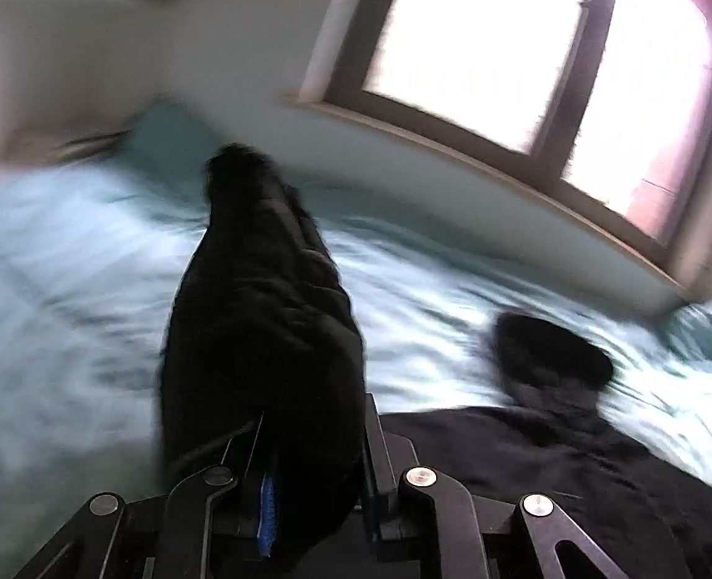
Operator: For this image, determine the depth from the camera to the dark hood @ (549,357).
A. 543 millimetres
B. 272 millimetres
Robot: A
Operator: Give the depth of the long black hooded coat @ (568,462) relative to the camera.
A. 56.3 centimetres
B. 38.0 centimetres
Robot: B
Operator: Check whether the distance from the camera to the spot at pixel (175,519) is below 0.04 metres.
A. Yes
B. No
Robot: B
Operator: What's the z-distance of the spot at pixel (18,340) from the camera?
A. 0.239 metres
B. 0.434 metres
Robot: A
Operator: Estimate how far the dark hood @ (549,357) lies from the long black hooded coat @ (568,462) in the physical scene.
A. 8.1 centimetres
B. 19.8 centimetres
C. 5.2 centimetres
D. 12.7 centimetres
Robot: B
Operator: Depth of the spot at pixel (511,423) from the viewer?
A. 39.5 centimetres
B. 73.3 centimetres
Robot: A
